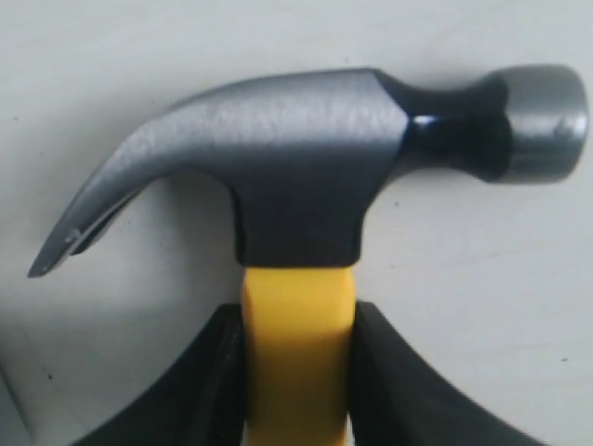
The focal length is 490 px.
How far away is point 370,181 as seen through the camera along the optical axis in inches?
3.53

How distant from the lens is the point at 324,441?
10.7cm

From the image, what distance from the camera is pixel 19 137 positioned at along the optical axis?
0.123m

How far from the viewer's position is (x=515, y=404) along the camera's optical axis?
0.426 ft

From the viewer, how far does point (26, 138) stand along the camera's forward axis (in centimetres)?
12.3

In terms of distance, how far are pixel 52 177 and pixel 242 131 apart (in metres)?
0.065

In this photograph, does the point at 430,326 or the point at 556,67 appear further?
the point at 430,326

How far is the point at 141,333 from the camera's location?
5.31 inches

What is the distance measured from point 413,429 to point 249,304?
42mm

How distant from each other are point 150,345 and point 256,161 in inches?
2.85

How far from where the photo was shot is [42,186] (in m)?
0.126

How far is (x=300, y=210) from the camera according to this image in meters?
0.092

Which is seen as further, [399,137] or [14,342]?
[14,342]

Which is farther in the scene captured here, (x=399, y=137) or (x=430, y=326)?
(x=430, y=326)

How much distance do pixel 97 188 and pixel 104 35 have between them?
42mm

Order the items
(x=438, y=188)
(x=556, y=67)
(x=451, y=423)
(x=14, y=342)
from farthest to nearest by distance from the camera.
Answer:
(x=14, y=342), (x=438, y=188), (x=556, y=67), (x=451, y=423)

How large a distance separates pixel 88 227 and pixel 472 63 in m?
0.089

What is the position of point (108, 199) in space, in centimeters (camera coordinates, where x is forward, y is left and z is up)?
(9.7, 3.7, 0.5)

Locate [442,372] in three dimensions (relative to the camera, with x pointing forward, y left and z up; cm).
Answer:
(12.9, -3.7, -3.8)

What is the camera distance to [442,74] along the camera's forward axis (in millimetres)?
110

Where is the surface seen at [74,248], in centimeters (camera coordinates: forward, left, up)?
(10.7, 4.8, -0.5)

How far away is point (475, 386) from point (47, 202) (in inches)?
4.68

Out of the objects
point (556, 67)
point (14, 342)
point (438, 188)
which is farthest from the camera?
point (14, 342)
